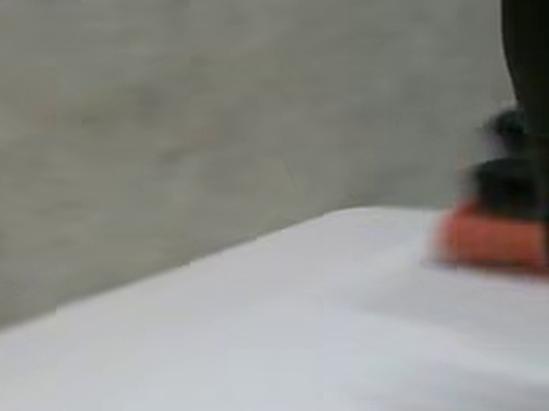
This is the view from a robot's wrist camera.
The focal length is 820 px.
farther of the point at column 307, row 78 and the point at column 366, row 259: point at column 307, row 78
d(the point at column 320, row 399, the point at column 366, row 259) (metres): 0.283
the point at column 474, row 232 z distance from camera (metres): 0.615
